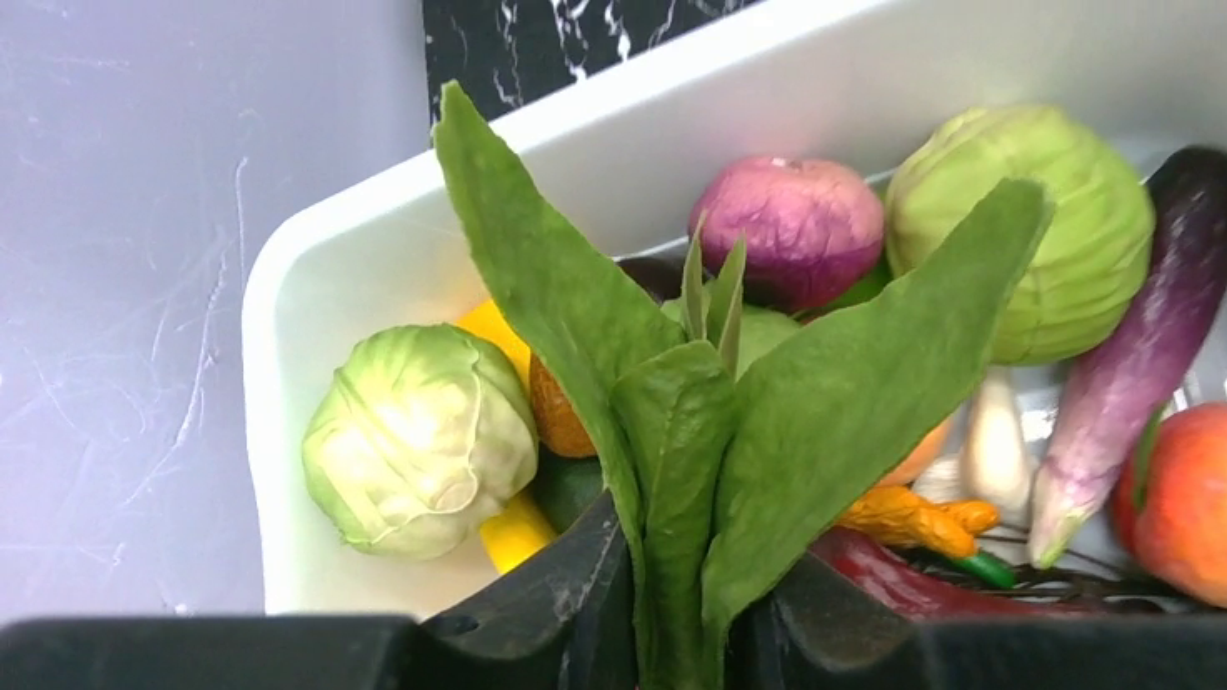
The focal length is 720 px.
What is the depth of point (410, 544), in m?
0.281
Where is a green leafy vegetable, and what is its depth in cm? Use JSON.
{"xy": [784, 417], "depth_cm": 9.8}
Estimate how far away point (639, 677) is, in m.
0.111
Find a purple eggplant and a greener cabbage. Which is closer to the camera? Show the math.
Purple eggplant: pixel (1144, 350), depth ≈ 26.5 cm
Greener cabbage: pixel (1087, 242), depth ≈ 22.8 cm
Compare the depths: 22.8 < 26.5
Closer to the camera: greener cabbage
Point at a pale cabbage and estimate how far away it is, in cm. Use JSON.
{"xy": [417, 439], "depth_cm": 26.6}
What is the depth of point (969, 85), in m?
0.266
